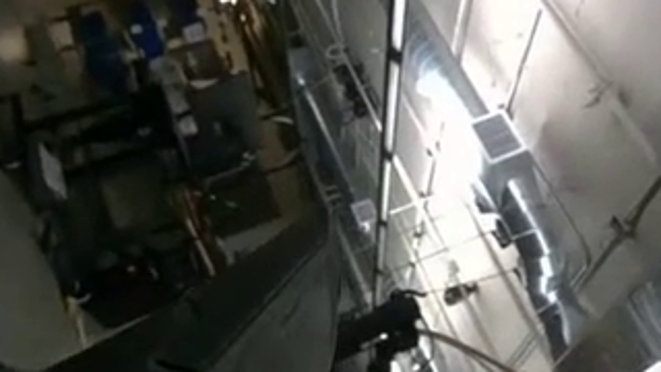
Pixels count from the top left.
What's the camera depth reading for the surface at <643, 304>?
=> 3.30 m.
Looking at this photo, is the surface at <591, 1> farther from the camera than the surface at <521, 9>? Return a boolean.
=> False
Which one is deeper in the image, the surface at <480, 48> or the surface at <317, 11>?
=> The surface at <317, 11>.
